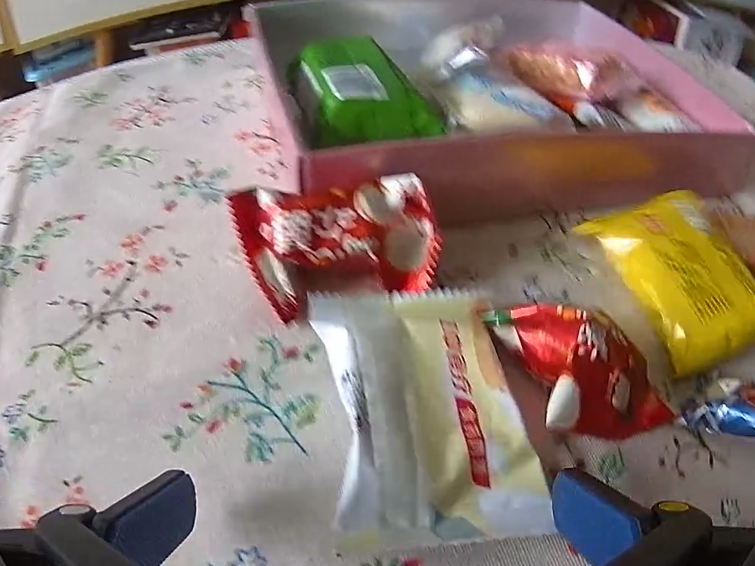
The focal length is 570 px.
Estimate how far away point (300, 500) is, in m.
0.160
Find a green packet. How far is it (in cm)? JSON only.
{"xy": [350, 91], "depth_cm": 22.4}
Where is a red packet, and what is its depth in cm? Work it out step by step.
Pixel: (376, 231)
Opposite edges: (248, 260), (434, 217)
Apparent span = sqrt((434 - 248)**2 + (260 - 217)**2) = 191 px
Actual span ~ 6.7 cm
Distance = focal length * actual span / apparent span = 570 * 6.7 / 191 = 20.0 cm
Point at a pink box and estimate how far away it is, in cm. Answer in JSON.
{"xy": [493, 176], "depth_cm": 21.9}
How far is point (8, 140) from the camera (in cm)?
29.5
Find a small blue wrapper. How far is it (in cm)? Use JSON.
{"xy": [737, 408], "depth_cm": 16.1}
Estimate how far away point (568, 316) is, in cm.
16.7
